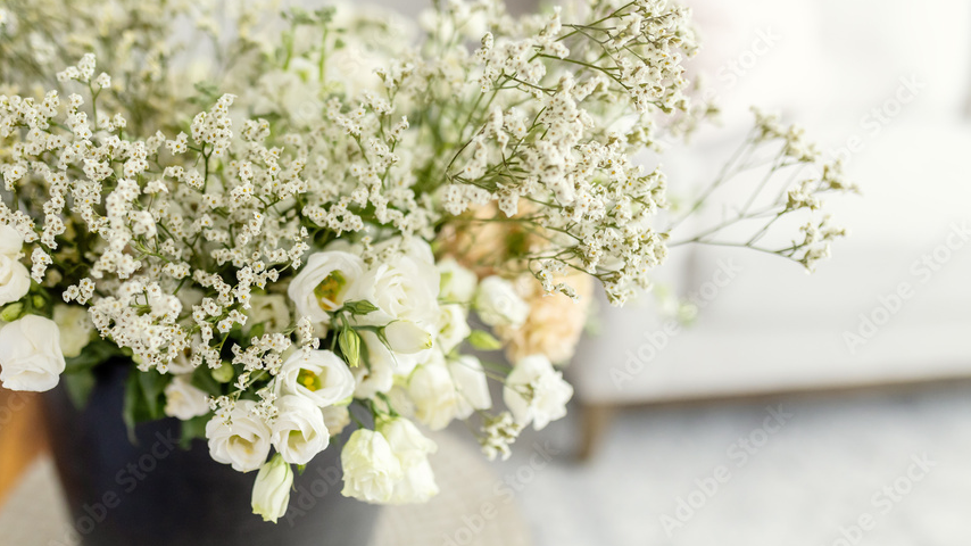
What's the distance from my viewpoint to the white lisianthus bloom located at (399, 291) in meters?
roughly 0.590 m
What's the distance to the black ceramic vase from the camera position in meters?
roughly 0.722 m
What's the extra depth of the point at (300, 530) beyond the point at (418, 271) in meters?
roughly 0.143 m
quick check: the point at (456, 404) or the point at (413, 529) closer to cam?
the point at (456, 404)
Compute the norm of the vector from the white lisianthus bloom located at (399, 291) to the black ceramic vase located at (198, 527). [meters]
roughly 0.263 m
From the point at (456, 404), how far is the point at (413, 529) in meters?
roughly 0.310 m
